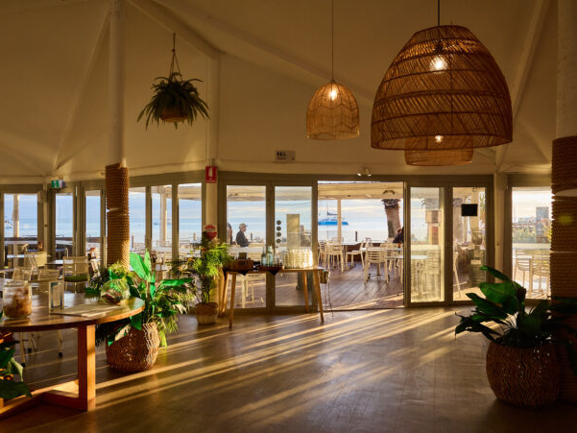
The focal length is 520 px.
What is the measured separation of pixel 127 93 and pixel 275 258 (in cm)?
362

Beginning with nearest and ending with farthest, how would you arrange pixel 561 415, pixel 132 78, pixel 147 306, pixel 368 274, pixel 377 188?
pixel 561 415 < pixel 147 306 < pixel 132 78 < pixel 368 274 < pixel 377 188

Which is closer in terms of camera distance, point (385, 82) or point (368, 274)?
point (385, 82)

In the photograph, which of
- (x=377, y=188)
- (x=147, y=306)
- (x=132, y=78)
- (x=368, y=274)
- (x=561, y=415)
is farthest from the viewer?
(x=377, y=188)

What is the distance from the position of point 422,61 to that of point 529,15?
3505 millimetres

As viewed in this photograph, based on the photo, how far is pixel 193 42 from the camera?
769 centimetres

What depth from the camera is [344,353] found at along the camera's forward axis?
614 centimetres

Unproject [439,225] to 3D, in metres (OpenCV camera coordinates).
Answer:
(2.63, 0.15, 9.37)

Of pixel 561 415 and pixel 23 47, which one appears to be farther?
pixel 23 47

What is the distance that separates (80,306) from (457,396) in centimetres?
343

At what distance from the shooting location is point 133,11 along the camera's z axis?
7.02 meters

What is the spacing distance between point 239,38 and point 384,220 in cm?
2433

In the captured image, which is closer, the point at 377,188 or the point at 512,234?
the point at 512,234

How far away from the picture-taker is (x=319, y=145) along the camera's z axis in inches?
347

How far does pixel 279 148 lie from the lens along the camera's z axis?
8.67 m

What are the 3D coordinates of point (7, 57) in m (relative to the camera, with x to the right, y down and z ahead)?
(-4.14, -2.35, 7.49)

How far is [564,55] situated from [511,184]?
210 inches

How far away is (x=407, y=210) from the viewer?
9.29 metres

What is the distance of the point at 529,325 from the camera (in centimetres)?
430

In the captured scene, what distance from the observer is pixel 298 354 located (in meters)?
6.07

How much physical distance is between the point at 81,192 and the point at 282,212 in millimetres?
4471

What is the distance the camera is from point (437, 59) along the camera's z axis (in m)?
2.89

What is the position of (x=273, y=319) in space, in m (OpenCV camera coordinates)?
(-0.25, 1.61, 8.25)
